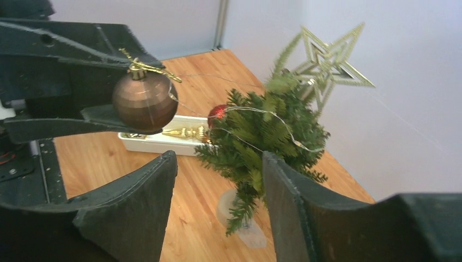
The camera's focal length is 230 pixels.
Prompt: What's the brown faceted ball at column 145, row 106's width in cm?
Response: About 3.8 centimeters.

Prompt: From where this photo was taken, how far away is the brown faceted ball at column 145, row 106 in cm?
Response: About 15.9 centimeters.

